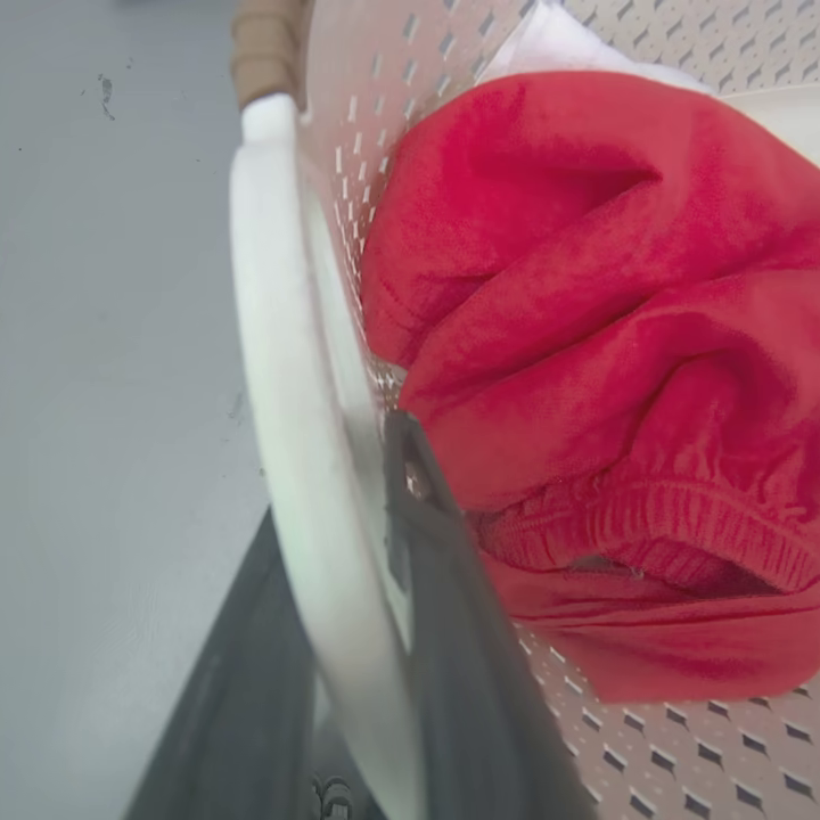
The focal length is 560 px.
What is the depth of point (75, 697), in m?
0.44
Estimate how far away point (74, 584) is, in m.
0.44
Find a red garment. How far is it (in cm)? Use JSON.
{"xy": [636, 288], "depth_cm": 16.4}
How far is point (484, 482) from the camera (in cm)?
17.4
